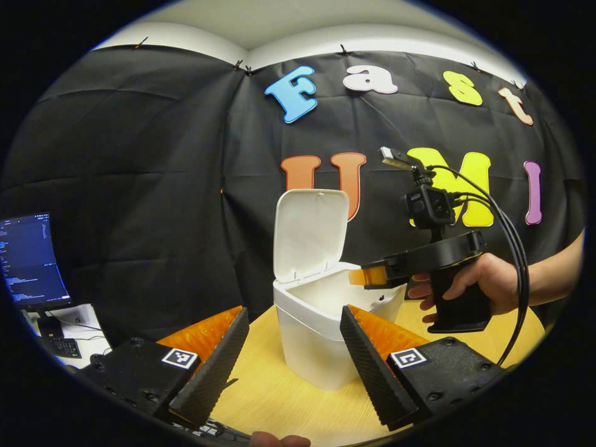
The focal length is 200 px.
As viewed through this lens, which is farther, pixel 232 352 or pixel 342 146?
pixel 342 146

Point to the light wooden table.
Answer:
[275,398]

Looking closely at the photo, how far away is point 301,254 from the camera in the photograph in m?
0.37

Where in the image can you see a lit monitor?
(30, 261)

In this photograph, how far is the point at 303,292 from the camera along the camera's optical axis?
0.38 meters

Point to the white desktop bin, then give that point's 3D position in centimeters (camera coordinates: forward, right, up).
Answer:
[316,336], at (25.7, 2.8, -19.5)

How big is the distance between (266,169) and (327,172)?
0.813 feet

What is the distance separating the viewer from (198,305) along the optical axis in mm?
700

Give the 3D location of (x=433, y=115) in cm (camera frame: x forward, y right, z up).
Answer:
(51.0, 50.6, 46.6)

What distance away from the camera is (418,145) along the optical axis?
21.56 inches

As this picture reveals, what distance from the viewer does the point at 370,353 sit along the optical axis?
7.4 centimetres

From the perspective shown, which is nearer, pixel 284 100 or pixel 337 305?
pixel 337 305

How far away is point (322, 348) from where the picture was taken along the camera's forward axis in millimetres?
254

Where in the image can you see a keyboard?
(63, 346)

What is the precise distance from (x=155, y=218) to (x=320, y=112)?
2.530 feet

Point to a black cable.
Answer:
(522, 274)

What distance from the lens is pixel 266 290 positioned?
2.756 feet

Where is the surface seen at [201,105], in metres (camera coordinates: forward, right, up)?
(0.653, -0.426, 0.597)

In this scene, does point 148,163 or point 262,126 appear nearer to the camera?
point 148,163

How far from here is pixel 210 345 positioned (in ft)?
0.27

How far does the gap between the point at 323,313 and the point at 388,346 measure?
176mm

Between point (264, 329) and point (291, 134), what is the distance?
0.82m
